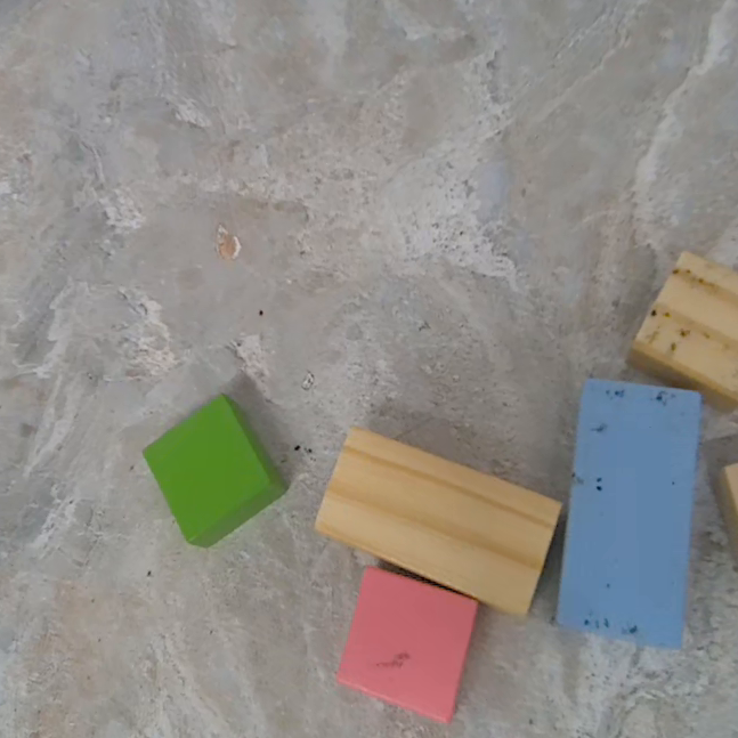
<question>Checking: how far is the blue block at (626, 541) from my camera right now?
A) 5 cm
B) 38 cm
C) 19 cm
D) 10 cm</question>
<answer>C</answer>
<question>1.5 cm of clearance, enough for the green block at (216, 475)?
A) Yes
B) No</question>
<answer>B</answer>
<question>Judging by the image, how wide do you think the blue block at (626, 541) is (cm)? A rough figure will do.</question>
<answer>3 cm</answer>
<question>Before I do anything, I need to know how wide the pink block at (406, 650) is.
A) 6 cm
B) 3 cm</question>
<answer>B</answer>
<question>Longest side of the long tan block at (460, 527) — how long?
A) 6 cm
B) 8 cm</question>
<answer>A</answer>
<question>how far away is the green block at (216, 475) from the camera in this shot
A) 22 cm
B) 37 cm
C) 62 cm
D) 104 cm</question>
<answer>A</answer>
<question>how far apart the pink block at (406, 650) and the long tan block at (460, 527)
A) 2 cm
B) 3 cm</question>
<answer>B</answer>
